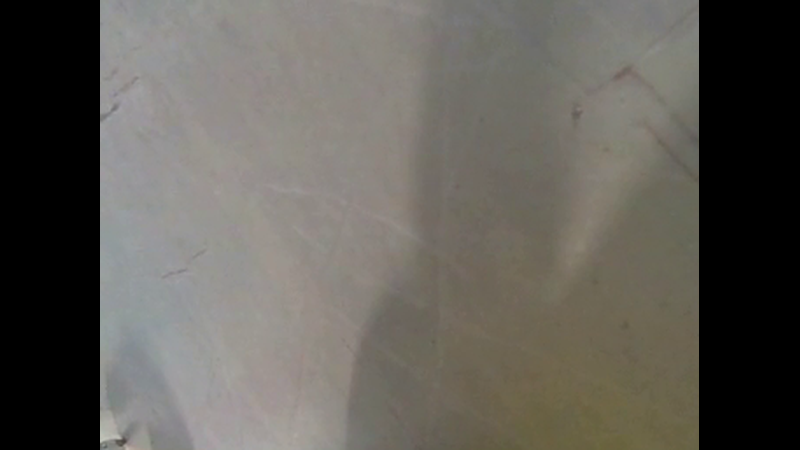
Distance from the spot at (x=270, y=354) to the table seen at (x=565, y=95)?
roughly 2.5 inches
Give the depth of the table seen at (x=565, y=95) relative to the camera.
roughly 2.4 inches
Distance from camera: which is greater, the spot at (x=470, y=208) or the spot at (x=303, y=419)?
the spot at (x=303, y=419)
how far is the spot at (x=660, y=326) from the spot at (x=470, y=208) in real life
roughly 0.8 inches
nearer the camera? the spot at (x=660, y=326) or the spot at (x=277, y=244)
the spot at (x=660, y=326)
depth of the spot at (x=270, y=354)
roughly 4.1 inches
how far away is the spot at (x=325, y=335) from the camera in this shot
roughly 3.7 inches
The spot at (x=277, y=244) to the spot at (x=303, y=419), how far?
roughly 1.2 inches
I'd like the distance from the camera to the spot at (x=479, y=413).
roughly 3.2 inches
